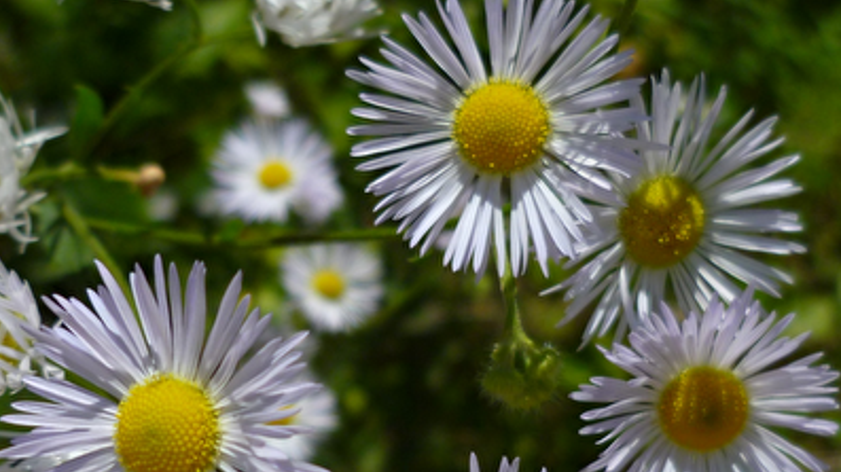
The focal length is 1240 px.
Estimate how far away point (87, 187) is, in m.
0.09
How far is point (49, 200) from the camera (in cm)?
8.8
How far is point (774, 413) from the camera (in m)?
0.08
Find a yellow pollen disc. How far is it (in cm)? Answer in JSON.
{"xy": [168, 432], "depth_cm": 7.4}
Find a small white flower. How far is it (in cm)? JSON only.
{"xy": [162, 432], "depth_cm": 7.4}
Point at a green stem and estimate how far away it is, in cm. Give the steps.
Pixel: (240, 242)
Endpoints: (85, 223), (392, 236)
Apparent size = sqrt((392 - 85)^2 + (236 - 223)^2) = 307 px
True size: about 2.2 cm
Distance = focal length * true size / apparent size = 1240 * 2.2 / 307 = 8.9 cm
